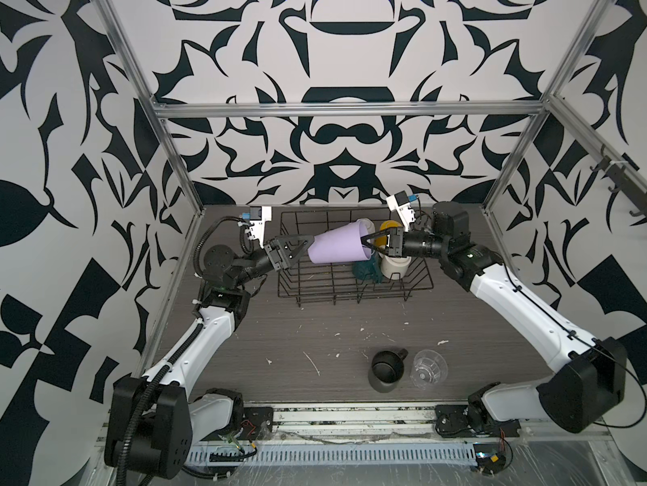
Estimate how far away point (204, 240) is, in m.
0.54
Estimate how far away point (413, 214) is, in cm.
67.8
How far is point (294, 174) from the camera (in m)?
1.17
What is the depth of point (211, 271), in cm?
56.2
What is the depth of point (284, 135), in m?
1.04
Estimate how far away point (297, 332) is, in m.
0.91
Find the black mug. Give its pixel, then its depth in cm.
(387, 367), 83.5 cm
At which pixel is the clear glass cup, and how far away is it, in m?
(430, 369), 0.832 m
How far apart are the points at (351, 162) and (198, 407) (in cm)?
87.2
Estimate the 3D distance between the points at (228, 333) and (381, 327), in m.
0.49
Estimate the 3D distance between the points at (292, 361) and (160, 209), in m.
0.66
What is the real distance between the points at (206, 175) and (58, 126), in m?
0.53
